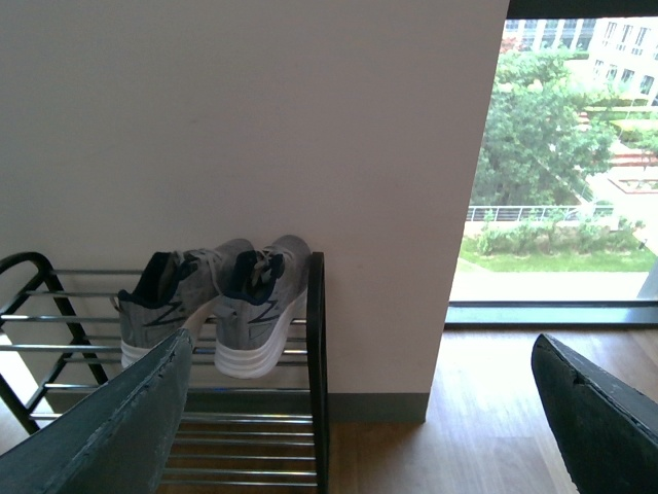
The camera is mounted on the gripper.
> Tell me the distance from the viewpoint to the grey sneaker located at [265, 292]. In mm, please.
485
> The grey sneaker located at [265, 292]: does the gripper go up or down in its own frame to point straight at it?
down
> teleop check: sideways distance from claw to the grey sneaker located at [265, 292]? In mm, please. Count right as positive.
-84
